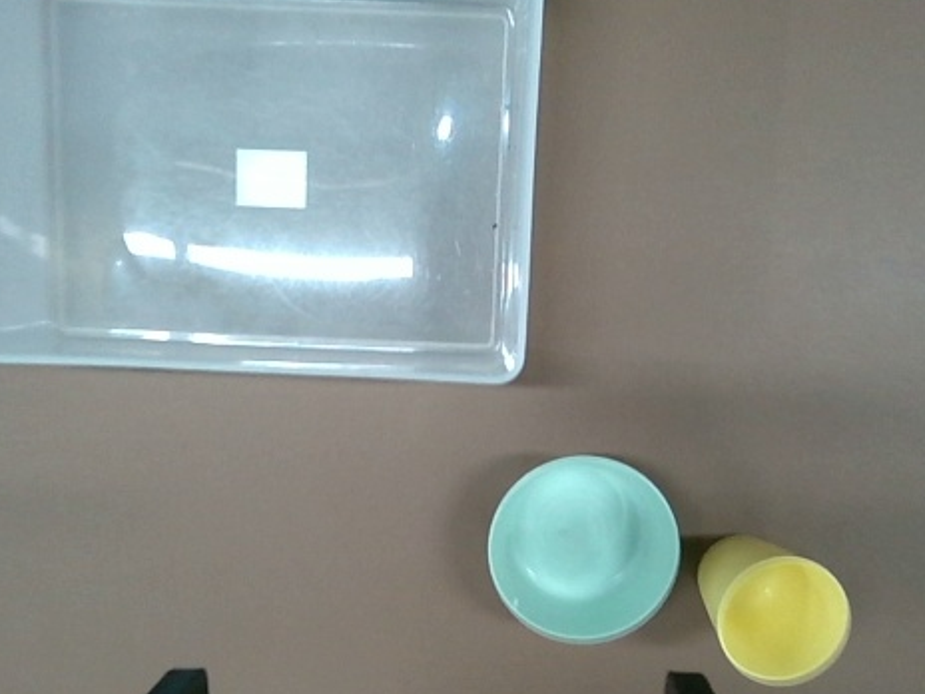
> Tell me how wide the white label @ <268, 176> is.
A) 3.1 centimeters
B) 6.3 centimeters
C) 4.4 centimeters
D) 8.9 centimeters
C)
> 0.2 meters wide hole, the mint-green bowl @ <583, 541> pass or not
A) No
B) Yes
B)
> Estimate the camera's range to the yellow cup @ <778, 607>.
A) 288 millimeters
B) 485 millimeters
B)
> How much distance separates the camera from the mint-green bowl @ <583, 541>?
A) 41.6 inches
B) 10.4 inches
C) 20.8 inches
C)
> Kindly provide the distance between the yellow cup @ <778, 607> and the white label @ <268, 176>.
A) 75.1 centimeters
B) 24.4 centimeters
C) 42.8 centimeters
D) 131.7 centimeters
C)
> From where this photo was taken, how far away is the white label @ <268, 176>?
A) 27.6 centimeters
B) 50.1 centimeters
B)
